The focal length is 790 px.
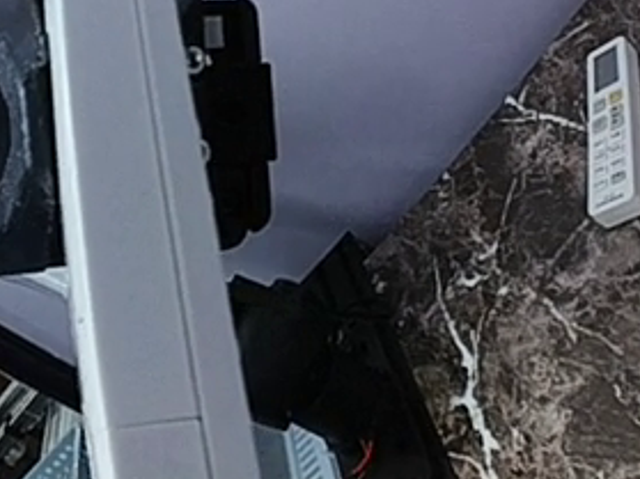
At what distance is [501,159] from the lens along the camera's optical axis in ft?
2.013

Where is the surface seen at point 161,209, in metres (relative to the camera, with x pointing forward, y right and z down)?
(0.082, -0.017, -0.003)

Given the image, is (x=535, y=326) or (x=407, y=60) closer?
(x=535, y=326)

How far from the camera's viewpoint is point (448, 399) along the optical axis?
52.2cm

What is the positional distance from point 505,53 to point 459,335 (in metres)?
0.266

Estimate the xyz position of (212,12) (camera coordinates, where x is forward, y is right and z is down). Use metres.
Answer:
(0.197, -0.028, -0.059)

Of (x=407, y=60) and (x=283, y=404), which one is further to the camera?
(x=407, y=60)

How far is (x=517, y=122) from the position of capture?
620mm

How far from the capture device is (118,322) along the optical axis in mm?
77

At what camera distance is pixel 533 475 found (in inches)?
16.91

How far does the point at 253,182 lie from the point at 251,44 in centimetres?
3.8

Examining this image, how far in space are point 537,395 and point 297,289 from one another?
167mm

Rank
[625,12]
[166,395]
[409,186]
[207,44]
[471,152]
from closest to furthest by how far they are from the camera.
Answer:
1. [166,395]
2. [207,44]
3. [625,12]
4. [471,152]
5. [409,186]

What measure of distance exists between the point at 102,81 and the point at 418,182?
0.644 meters

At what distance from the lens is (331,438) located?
0.554m

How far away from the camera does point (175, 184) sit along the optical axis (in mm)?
83

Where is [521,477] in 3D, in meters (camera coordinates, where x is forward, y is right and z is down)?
(0.437, 0.119, 0.139)

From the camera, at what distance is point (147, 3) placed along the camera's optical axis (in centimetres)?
9.1

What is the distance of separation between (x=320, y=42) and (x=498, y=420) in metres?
0.336

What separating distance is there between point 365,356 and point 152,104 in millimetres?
534

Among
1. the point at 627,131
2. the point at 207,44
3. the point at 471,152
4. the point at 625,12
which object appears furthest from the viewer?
the point at 471,152

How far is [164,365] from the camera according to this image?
0.251 ft

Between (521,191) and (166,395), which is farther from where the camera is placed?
(521,191)
